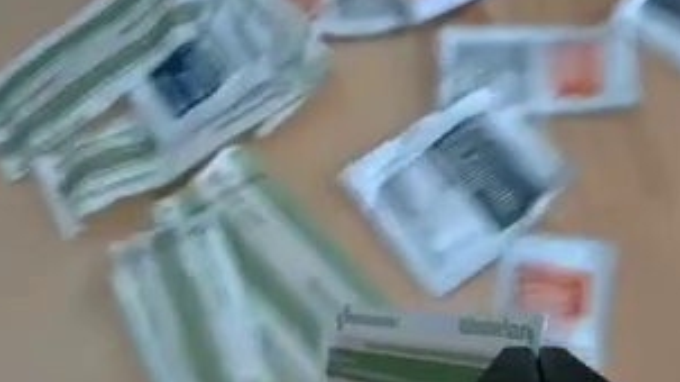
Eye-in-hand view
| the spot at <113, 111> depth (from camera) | 10.0 inches |
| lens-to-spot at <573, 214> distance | 8.2 inches |
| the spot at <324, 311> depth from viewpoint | 8.4 inches |
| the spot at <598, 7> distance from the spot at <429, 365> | 5.8 inches |
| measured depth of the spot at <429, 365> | 5.8 inches |
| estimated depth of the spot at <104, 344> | 8.8 inches |
